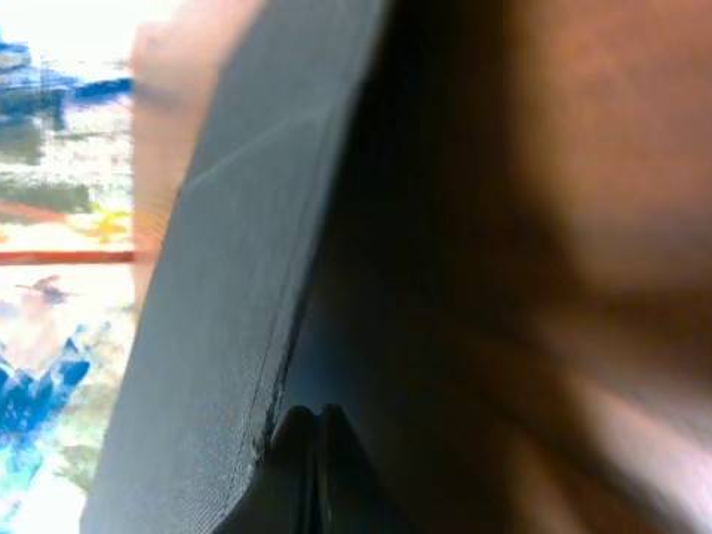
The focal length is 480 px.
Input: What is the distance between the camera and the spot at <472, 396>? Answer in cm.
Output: 9.8 cm
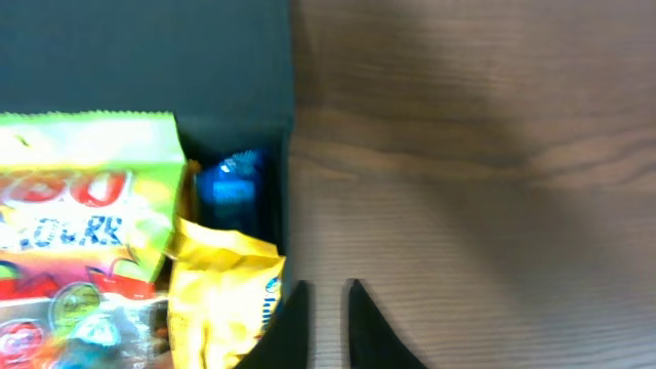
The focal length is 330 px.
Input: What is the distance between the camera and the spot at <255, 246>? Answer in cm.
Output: 15.2 cm
